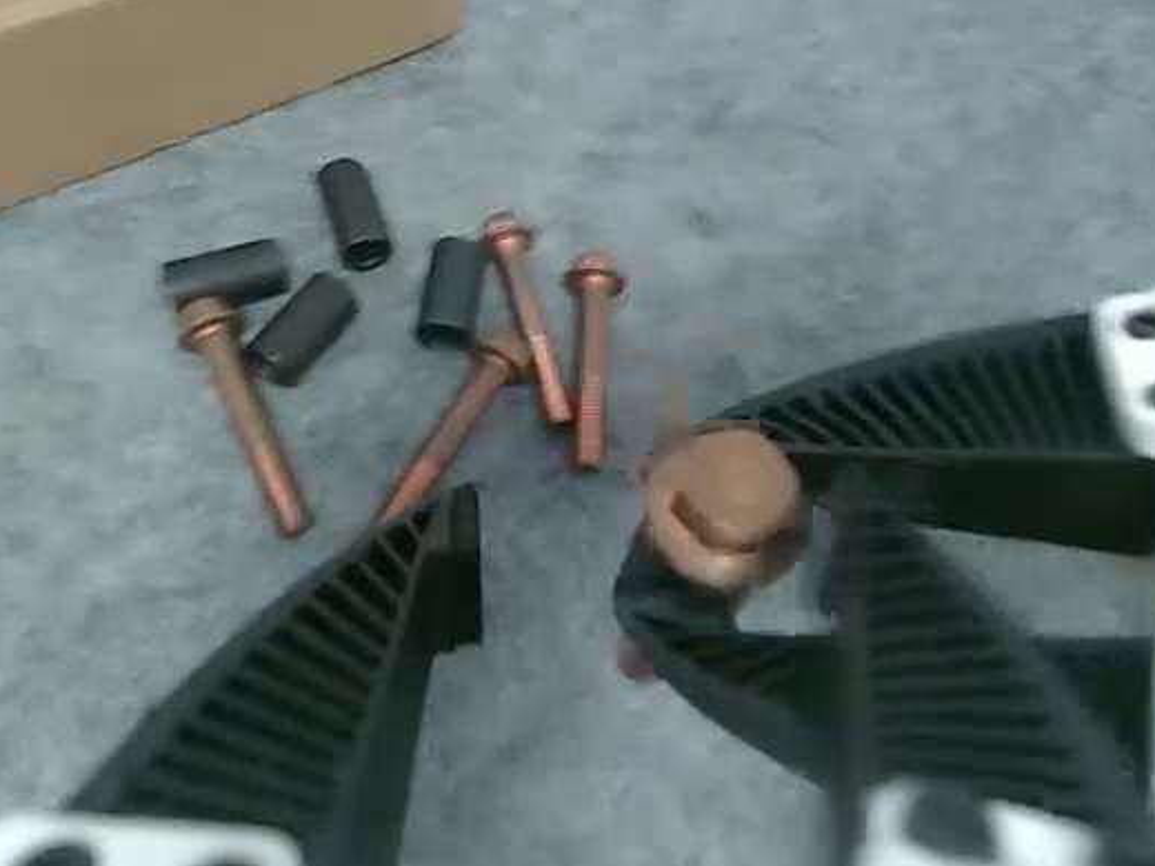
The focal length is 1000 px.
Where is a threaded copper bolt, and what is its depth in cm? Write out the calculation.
Pixel: (505, 358)
Endpoints: (382, 504), (518, 340)
Apparent size = √((518 − 382)² + (504 − 340)²) = 213 px
Actual size ≈ 6.5 cm
Depth = focal length × actual size ÷ apparent size = 1000 × 6.5 ÷ 213 = 30.5 cm
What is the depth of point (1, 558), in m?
0.26
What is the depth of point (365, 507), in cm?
28.3
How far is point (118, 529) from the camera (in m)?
0.27
